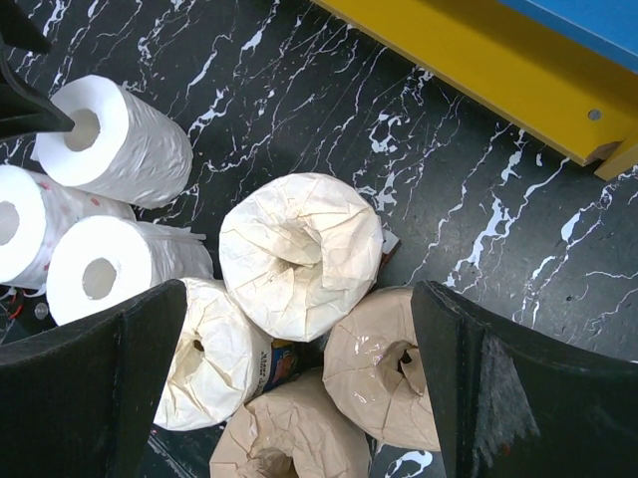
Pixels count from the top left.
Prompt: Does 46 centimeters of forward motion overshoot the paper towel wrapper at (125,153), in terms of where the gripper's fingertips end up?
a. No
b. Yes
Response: b

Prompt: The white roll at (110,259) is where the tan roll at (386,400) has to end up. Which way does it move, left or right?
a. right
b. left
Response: b

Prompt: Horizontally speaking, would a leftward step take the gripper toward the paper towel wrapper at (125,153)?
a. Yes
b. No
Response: a

